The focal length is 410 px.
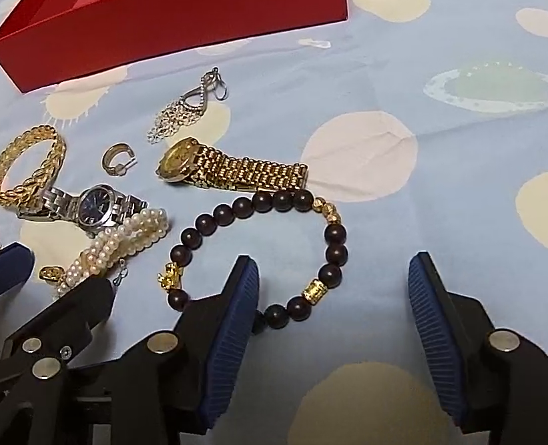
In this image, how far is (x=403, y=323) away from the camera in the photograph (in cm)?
12.9

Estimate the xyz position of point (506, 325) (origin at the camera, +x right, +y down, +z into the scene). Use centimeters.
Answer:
(7.5, 3.7, 11.8)

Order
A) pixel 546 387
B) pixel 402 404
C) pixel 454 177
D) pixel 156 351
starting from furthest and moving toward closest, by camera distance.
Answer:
pixel 454 177
pixel 402 404
pixel 156 351
pixel 546 387

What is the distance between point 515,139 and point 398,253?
0.238 ft

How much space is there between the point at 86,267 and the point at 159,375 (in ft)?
0.320

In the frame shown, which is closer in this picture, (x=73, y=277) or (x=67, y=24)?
(x=73, y=277)

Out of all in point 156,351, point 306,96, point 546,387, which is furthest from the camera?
point 306,96

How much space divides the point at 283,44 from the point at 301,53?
0.045 feet

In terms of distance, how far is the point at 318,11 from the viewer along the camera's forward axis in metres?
0.200

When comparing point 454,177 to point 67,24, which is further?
point 67,24

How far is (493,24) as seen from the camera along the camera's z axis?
181 mm

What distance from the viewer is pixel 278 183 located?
16.3cm

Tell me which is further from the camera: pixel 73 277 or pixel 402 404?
pixel 73 277

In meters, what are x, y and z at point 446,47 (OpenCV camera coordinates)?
(0.086, -0.087, 0.180)

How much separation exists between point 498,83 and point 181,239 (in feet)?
0.514

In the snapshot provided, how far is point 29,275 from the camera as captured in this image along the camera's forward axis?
0.174 meters

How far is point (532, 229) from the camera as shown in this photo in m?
0.129

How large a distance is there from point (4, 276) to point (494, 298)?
0.199m

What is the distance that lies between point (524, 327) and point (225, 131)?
0.149 metres

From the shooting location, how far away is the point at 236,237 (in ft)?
0.523

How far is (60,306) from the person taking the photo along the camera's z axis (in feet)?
0.425

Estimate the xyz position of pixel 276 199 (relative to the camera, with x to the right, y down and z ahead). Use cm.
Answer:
(0.1, -0.9, 15.8)

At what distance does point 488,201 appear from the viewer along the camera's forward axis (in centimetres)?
13.9
